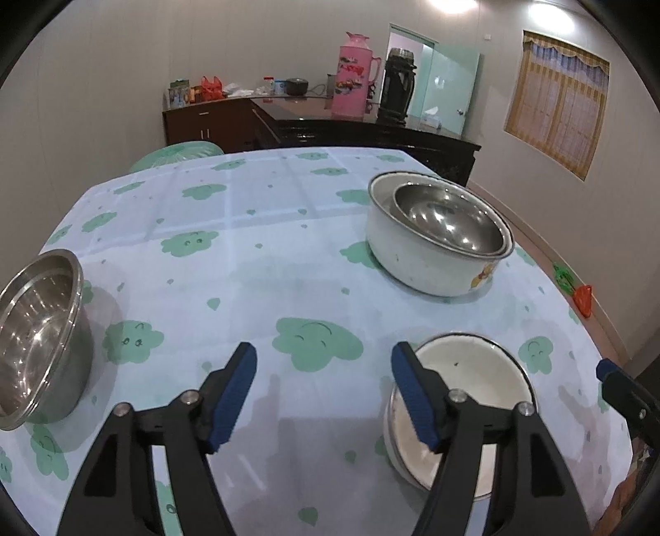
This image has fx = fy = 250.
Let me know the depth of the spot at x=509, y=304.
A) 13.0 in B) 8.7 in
B) 8.7 in

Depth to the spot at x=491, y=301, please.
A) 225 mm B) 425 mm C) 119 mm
A) 225 mm

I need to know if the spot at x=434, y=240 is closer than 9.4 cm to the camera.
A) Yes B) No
B) No

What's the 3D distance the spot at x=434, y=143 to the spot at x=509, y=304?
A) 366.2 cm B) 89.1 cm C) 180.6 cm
B) 89.1 cm

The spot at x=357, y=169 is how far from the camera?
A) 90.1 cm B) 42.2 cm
B) 42.2 cm

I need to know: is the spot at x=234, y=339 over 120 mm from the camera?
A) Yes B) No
A) Yes

